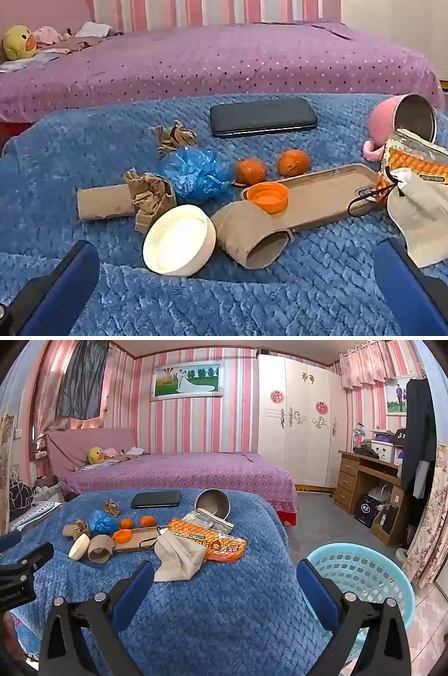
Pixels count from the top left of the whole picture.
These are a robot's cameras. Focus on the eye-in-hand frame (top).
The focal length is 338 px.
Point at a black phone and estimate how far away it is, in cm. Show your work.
Position in the image: (263, 117)
Endpoints: (210, 122), (315, 111)
Apparent span = sqrt((315 - 210)**2 + (122 - 111)**2) = 106 px
True span ~ 15.8 cm
Distance from the camera = focal length * true span / apparent span = 338 * 15.8 / 106 = 50.4 cm
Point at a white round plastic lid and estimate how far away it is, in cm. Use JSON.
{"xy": [179, 241], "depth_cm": 24.9}
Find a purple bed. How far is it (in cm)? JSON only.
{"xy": [213, 64], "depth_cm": 113.7}
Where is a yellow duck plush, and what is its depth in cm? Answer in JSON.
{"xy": [20, 42], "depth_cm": 162.7}
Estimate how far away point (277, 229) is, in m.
0.242
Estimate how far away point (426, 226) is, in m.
0.244
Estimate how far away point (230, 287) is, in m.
0.218
